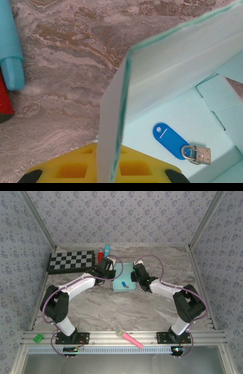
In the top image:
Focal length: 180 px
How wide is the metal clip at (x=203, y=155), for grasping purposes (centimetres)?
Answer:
Around 2.0 cm across.
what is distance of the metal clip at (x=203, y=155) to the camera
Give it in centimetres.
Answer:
Close to 20.6 cm.
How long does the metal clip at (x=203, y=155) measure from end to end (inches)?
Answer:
Approximately 1.3 in.
